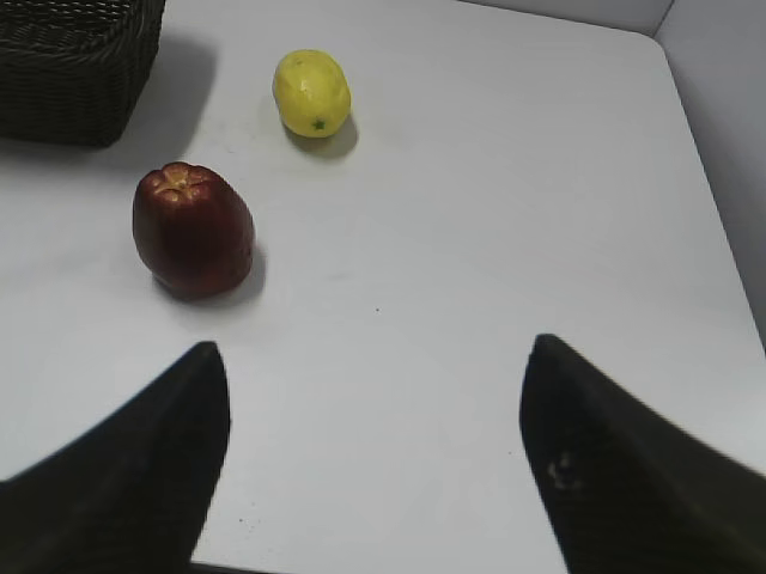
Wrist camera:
Is it accurate to tell a viewer of this photo that the red apple sits on the left side of the lemon?
A. yes
B. no
Answer: A.
A robot computes the horizontal offset from the lemon to the red apple in image pixels, with x increasing rightward. Is that offset negative or positive?
A. negative
B. positive
Answer: A.
